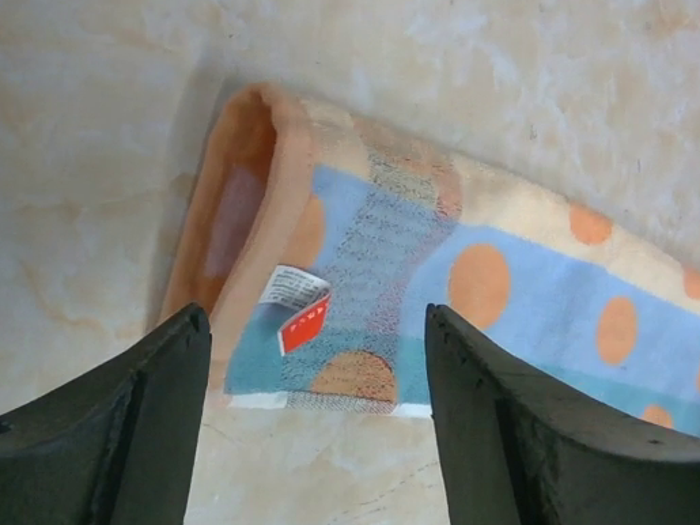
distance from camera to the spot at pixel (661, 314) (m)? 0.40
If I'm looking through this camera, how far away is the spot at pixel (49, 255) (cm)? 18
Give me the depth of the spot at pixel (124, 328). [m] 0.20
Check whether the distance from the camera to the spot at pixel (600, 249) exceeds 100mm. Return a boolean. True
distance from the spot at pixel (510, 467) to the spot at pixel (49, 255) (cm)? 15
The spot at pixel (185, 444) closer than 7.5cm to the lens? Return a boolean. False
